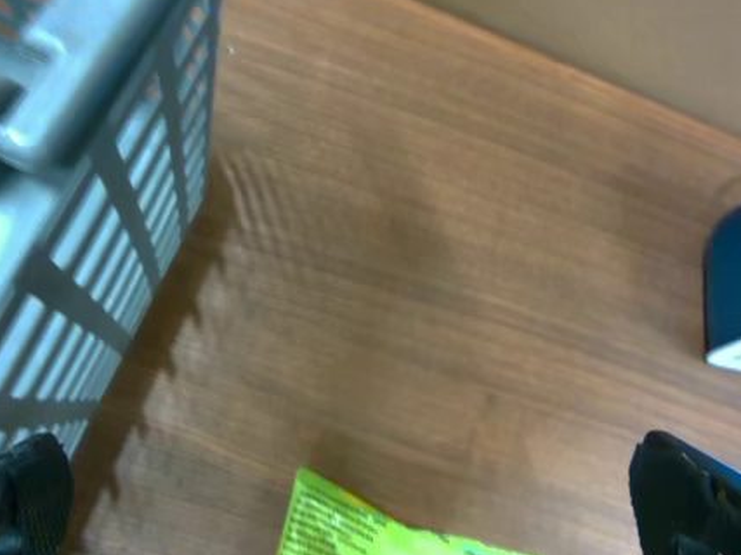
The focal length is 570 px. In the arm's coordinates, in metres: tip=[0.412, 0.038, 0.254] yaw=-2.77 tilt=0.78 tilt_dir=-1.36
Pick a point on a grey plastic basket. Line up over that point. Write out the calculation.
Grey plastic basket: at (2, 139)
Going straight down, the gripper lands at: (283, 451)
Gap right in the image ≈ -0.071 m
Gap up in the image ≈ 0.062 m
Image right, in the arm's axes = (cos(yaw), sin(yaw)) = (cos(-2.77), sin(-2.77)) = (-0.932, -0.363)
Image up, in the arm's axes = (-sin(yaw), cos(yaw)) = (0.363, -0.932)
Move = gap right × image right + gap up × image up = -0.071 × (-0.932, -0.363) + 0.062 × (0.363, -0.932) = (0.089, -0.032) m
Goal = tip + move = (0.412, 0.038) + (0.089, -0.032) = (0.501, 0.006) m
Distance to move = √(0.089² + (-0.032)²) = 0.095 m
Lined up before the move (within 0.02 m)? 0.095 ≥ 0.02, so no
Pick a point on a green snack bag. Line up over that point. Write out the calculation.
Green snack bag: at (342, 540)
Going straight down, the gripper lands at: (283, 451)
Gap right in the image ≈ 0.033 m
Gap up in the image ≈ -0.046 m
Image right, in the arm's axes = (cos(yaw), sin(yaw)) = (cos(-2.77), sin(-2.77)) = (-0.932, -0.363)
Image up, in the arm's axes = (-sin(yaw), cos(yaw)) = (0.363, -0.932)
Move = gap right × image right + gap up × image up = 0.033 × (-0.932, -0.363) + (-0.046) × (0.363, -0.932) = (-0.047, 0.031) m
Goal = tip + move = (0.412, 0.038) + (-0.047, 0.031) = (0.365, 0.069) m
Distance to move = √((-0.047)² + 0.031²) = 0.056 m
Lined up before the move (within 0.02 m)? 0.056 ≥ 0.02, so no
